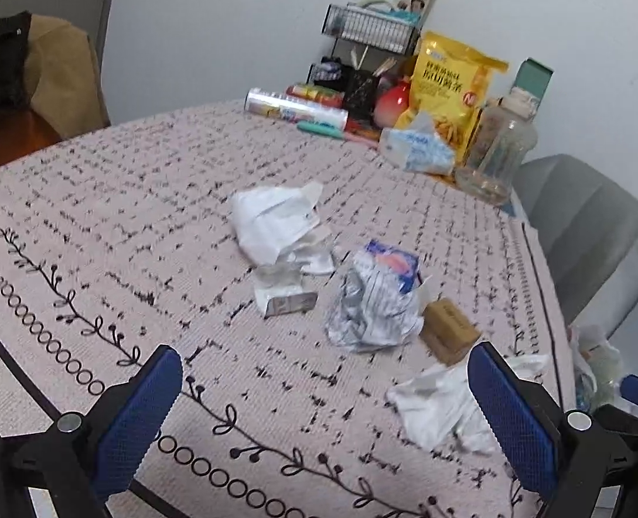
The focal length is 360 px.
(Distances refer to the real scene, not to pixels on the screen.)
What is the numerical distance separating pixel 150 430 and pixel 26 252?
0.243 meters

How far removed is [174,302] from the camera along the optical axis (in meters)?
0.243

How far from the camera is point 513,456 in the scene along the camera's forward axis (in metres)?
0.074

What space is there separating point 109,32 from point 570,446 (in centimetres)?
202.4

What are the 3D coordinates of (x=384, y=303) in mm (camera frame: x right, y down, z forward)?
(42, 29, 229)

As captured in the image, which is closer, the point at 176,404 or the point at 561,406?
the point at 176,404

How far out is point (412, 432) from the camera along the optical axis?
0.204 m

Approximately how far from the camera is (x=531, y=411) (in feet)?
0.237

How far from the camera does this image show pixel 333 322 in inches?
10.09

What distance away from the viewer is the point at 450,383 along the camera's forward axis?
211mm

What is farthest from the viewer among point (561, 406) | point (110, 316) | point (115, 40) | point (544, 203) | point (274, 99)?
point (115, 40)

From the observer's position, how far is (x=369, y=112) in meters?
0.894

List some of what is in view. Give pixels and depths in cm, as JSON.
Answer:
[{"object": "table", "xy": [31, 235], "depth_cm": 23.9}, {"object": "small brown box", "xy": [450, 332], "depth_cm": 25.6}, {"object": "flattened wrapper", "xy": [286, 297], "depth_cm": 25.5}, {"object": "white plastic bag", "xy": [274, 218], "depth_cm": 29.2}, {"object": "crumpled tissue", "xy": [432, 408], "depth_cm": 20.5}]

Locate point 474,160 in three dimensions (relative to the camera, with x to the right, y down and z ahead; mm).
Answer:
(297, -188, 627)

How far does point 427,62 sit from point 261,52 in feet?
2.255

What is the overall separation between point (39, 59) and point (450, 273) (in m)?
0.800

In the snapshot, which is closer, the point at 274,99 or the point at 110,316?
the point at 110,316

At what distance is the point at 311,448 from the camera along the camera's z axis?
184 mm
